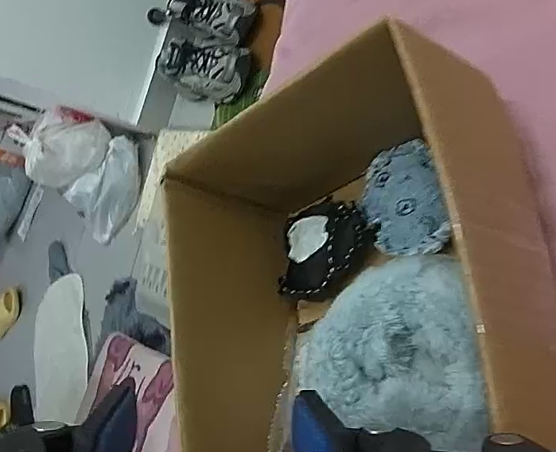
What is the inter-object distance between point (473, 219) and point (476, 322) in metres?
0.04

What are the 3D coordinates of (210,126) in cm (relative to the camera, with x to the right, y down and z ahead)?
(-13.3, -20.1, 117.9)

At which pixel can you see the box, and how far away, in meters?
(496, 178), 0.205 meters

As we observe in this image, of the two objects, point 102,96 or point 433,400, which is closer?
point 433,400

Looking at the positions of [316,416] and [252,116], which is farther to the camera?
[252,116]

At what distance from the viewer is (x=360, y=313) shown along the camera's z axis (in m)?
0.19

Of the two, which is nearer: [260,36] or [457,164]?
[457,164]

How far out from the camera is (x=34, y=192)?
5.854ft

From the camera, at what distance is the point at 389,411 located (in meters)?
0.18

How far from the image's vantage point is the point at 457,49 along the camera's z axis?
285 mm

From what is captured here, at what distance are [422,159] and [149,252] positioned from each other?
934 mm

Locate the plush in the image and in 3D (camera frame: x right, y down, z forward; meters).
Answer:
[394, 353], at (0.038, 0.040, 0.186)

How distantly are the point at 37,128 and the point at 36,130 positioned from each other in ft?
0.05

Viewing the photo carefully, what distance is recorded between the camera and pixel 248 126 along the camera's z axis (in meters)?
0.26

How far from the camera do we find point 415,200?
0.26m

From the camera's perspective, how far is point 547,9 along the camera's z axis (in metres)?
0.25

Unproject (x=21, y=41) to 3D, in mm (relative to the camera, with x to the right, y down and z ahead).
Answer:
(-505, -379, 1078)

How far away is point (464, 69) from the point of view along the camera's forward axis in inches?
8.90

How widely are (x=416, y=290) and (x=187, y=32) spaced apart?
111.3 cm
